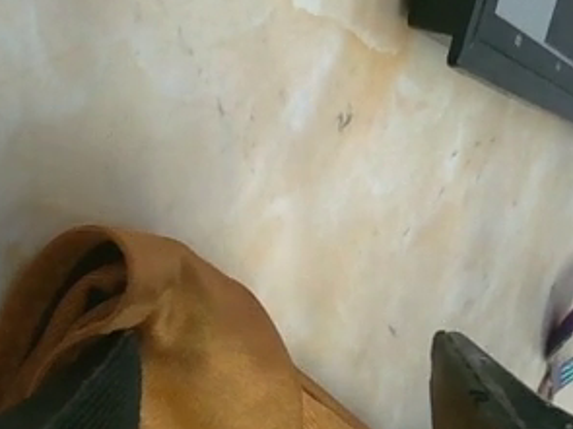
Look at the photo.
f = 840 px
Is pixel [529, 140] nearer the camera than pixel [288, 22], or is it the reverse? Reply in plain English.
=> Of pixel [529, 140] and pixel [288, 22], nearest the camera position is pixel [288, 22].
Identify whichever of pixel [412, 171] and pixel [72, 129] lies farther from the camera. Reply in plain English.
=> Of pixel [412, 171] and pixel [72, 129], the one farther from the camera is pixel [412, 171].
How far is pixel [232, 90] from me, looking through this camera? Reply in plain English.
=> The estimated depth of pixel [232, 90] from the camera is 6.4 inches.
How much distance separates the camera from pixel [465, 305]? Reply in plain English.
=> The distance from the camera to pixel [465, 305] is 11.9 inches.
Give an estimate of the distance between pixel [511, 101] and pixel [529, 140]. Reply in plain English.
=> A straight line from pixel [511, 101] to pixel [529, 140] would be 1.2 inches long.
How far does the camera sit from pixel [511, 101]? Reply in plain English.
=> Pixel [511, 101] sits 10.9 inches from the camera.
